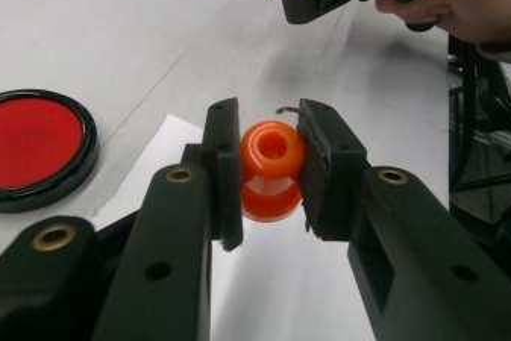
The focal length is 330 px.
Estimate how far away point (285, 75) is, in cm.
24.5
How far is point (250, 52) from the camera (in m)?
0.253
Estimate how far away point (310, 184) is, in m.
0.091
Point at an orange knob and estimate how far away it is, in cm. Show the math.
Location: (273, 152)
Edges: (272, 122), (272, 220)
Size in the image = 220 - 122 = 98 px
Real size ≈ 3.1 cm
Distance = focal length * real size / size in the image = 330 * 3.1 / 98 = 10.4 cm
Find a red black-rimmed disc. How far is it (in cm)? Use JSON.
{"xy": [17, 149], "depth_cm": 15.8}
